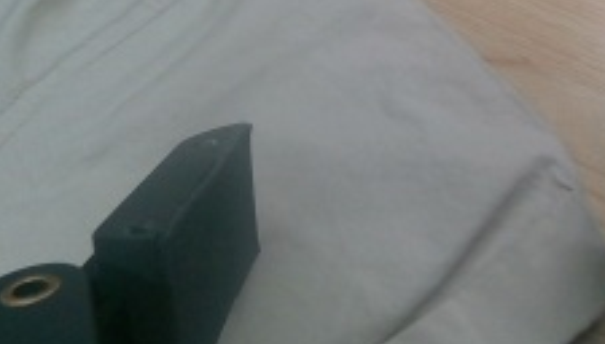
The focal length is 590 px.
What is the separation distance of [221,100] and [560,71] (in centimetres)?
8.0

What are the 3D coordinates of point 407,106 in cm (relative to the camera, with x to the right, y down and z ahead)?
(2.4, -1.5, 13.1)

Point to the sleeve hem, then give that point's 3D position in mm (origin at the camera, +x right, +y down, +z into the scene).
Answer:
[517, 305], at (39, 24, 103)

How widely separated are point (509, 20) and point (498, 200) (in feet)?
0.170

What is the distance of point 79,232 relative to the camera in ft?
0.407

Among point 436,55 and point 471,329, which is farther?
point 436,55

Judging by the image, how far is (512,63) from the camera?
133 mm

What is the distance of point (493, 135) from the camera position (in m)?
0.124

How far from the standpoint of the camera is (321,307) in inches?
4.34

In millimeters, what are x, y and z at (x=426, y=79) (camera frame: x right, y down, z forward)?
(29, -22, 134)

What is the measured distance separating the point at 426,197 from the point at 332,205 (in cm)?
1.9

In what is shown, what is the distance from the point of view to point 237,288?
94mm

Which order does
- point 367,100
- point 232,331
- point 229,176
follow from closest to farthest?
point 229,176 → point 232,331 → point 367,100

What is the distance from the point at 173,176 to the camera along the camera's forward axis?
80 mm

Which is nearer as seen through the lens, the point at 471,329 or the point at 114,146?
the point at 471,329

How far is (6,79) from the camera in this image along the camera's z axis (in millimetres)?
144

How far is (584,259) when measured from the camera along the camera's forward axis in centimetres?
10.5

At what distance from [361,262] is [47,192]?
6.7 centimetres
